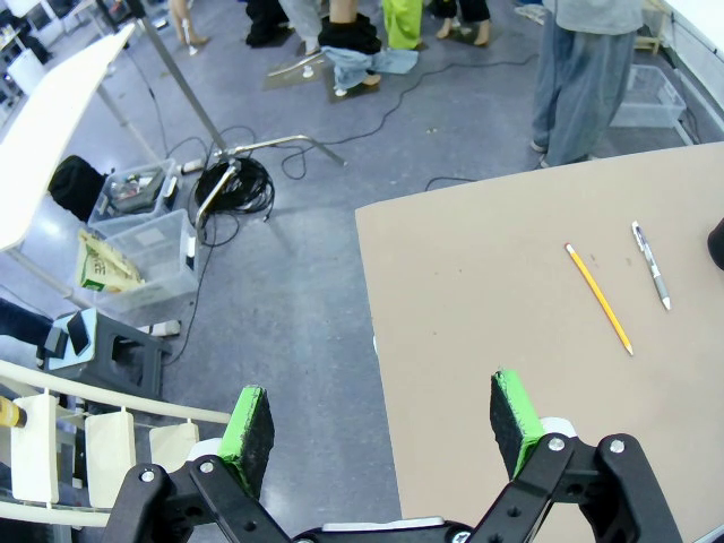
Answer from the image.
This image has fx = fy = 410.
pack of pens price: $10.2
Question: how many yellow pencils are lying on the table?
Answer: there is one yellow pencil on the table.

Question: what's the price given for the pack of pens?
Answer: $10.2

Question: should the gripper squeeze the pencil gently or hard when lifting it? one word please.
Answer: gently

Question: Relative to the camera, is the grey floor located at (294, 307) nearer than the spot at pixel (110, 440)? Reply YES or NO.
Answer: NO

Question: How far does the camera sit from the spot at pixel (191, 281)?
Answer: Roughly 171.1 cm

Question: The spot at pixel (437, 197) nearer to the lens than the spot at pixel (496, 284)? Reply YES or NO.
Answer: NO

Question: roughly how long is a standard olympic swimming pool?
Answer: 50 metres

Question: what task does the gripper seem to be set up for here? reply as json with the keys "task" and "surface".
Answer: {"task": "picking up writing tools", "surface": "tan tabletop"}

